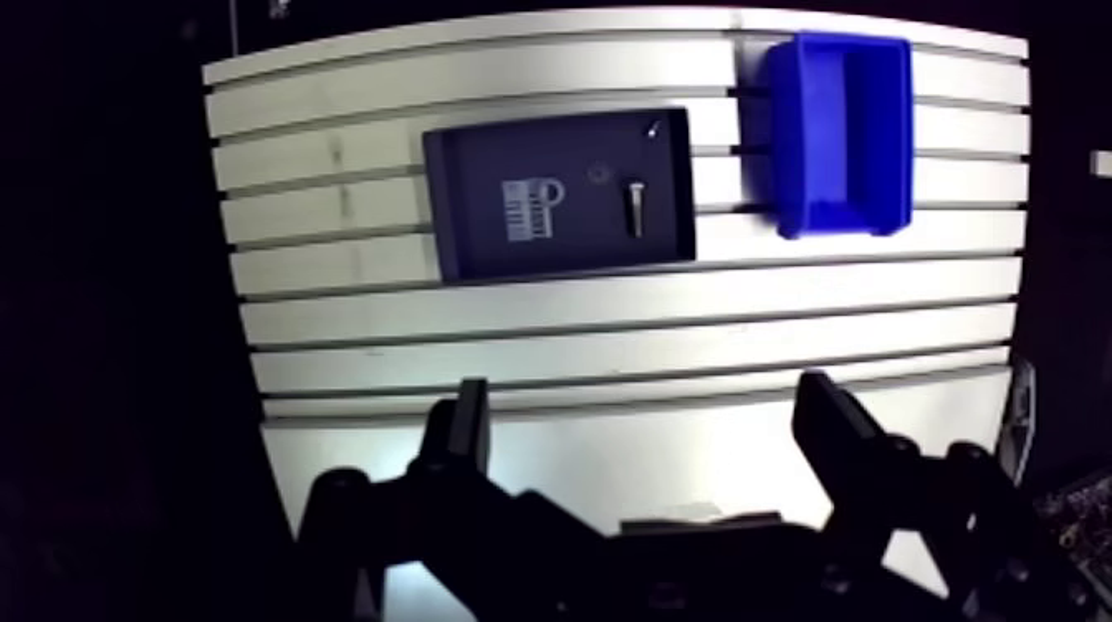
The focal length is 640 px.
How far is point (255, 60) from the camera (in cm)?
48.7
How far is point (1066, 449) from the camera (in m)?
1.671
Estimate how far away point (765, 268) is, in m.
0.536
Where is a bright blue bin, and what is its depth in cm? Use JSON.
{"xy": [839, 75], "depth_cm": 47.7}
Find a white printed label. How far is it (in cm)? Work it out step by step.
Position in the image: (530, 196)
Edges: (532, 179), (538, 239)
Size in pixels = sqrt((538 - 532)**2 + (239 - 179)**2) = 60 px
Actual size ~ 4.9 cm
Depth = focal length * actual size / size in pixels = 640 * 4.9 / 60 = 52.3 cm
